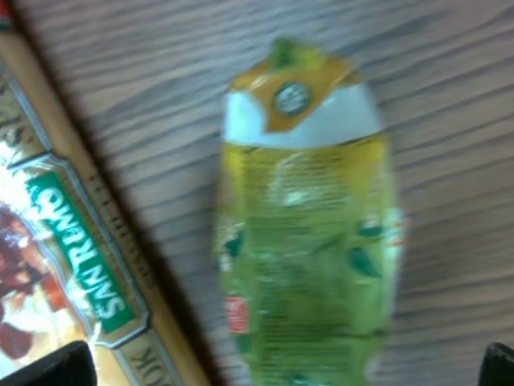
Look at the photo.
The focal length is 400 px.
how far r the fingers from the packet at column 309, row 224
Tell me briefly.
The packet at column 309, row 224 is 0.056 m away.

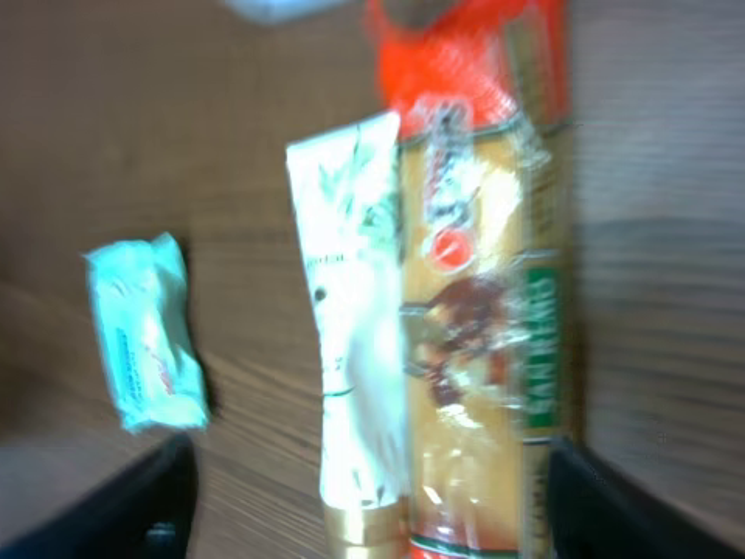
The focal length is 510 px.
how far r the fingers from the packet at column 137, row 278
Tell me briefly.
The packet at column 137, row 278 is 0.281 m away.

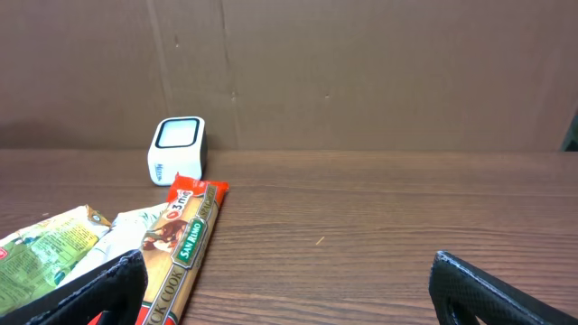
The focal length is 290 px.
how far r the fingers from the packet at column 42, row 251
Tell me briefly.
The packet at column 42, row 251 is 0.301 m away.

